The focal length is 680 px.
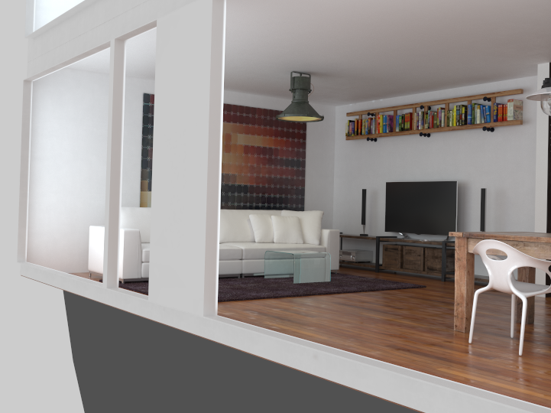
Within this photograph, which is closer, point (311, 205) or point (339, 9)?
point (339, 9)

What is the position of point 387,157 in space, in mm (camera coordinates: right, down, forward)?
(1625, -721, 9928)

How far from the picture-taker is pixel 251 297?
6.46m

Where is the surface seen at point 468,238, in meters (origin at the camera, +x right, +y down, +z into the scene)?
(1.42, 0.23, 5.06)

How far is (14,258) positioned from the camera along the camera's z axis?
9.10m

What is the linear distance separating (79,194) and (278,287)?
287 centimetres

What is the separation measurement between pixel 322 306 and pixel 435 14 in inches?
106

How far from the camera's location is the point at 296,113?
786cm

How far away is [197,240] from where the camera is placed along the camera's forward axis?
445 centimetres

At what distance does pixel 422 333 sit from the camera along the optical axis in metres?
4.95

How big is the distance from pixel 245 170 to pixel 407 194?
7.59ft

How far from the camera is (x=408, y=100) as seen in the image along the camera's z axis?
31.6 ft

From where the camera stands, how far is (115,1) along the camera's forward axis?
5873mm

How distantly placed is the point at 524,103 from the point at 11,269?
690 centimetres

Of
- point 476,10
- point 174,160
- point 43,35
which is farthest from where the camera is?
point 43,35

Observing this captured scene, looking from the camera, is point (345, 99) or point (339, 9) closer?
point (339, 9)

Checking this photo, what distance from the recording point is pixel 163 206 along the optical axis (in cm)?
484

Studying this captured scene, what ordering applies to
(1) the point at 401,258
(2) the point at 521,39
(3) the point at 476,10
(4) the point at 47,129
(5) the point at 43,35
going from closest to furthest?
(3) the point at 476,10, (2) the point at 521,39, (5) the point at 43,35, (4) the point at 47,129, (1) the point at 401,258

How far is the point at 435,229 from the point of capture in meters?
8.95

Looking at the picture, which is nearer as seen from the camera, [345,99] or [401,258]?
[401,258]

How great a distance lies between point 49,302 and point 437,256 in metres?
5.23

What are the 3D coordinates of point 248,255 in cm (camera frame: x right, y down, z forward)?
(-32, 59, 811)

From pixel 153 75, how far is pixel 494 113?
13.9 ft
